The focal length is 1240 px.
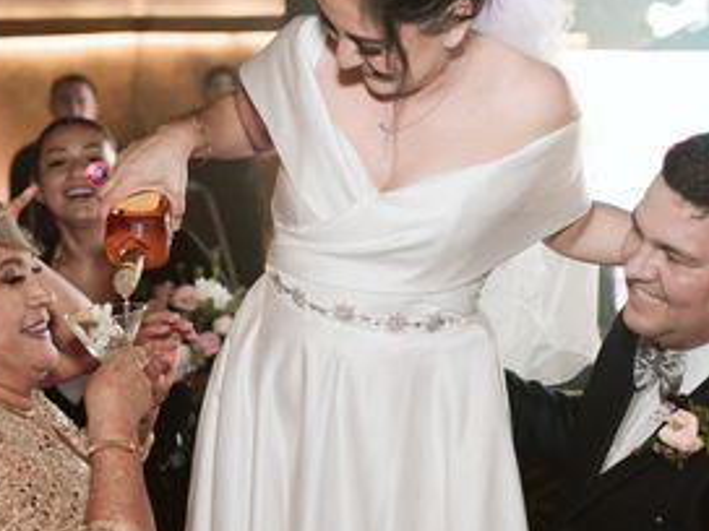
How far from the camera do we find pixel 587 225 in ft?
6.92

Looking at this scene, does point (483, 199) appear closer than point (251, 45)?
Yes

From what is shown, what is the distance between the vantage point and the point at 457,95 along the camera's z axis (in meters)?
1.90

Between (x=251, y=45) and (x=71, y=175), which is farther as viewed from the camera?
(x=251, y=45)

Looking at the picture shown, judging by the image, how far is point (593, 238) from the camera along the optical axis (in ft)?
6.95

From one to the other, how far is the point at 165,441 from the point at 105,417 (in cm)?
155

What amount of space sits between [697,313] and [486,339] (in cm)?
35

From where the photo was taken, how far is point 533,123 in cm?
189

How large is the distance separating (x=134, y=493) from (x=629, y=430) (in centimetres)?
91

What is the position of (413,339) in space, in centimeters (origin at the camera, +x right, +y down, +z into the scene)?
(9, 11, 189)

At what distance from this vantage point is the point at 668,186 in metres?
2.02

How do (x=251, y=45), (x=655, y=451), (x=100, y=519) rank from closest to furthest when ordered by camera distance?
(x=100, y=519) < (x=655, y=451) < (x=251, y=45)

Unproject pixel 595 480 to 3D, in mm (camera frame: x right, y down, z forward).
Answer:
(411, 366, 2074)

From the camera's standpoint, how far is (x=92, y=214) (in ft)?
11.8

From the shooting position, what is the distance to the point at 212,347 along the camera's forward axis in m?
3.11

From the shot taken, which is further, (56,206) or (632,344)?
(56,206)

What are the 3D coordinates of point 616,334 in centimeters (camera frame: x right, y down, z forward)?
(48, 13, 227)

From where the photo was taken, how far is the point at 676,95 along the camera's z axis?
699cm

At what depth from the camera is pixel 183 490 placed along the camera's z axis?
3242 millimetres

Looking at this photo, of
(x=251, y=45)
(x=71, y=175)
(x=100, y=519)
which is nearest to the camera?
(x=100, y=519)

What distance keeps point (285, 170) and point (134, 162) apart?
0.25 metres

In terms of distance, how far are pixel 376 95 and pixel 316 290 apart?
30 cm

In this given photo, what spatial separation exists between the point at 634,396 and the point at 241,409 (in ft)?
2.35
